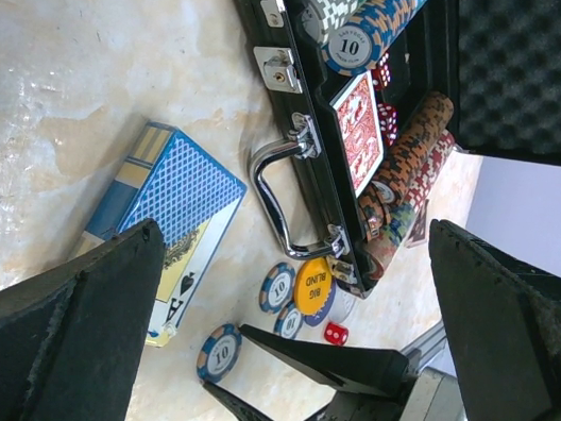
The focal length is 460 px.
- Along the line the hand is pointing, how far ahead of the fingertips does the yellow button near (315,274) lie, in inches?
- Approximately 3.9 inches.
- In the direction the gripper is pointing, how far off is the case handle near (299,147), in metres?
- 0.106 metres.
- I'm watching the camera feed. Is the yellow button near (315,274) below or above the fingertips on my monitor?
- In the image, the yellow button near (315,274) is below the fingertips.
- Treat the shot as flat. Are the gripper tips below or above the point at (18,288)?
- In the shot, the gripper tips are above the point at (18,288).
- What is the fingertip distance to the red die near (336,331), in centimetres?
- approx 31.8 centimetres
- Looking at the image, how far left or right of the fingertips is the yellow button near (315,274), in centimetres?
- 1.6 centimetres right, approximately.
